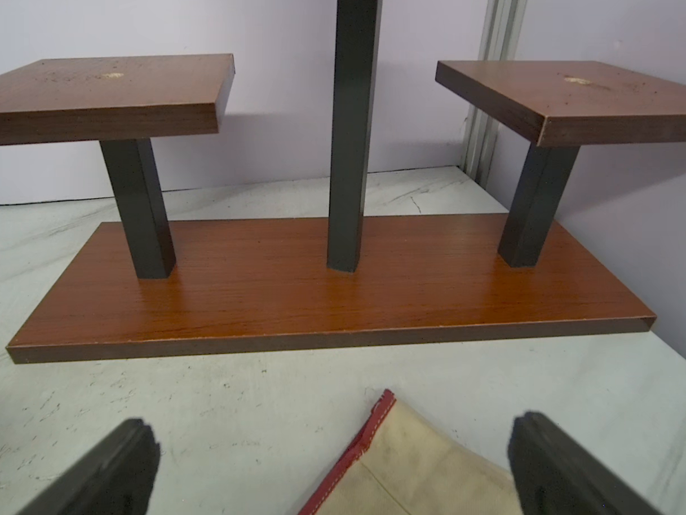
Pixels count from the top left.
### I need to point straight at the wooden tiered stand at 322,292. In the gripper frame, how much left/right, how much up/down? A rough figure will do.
1 centimetre to the left / 10 centimetres down

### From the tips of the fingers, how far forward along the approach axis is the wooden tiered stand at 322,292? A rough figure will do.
19 centimetres

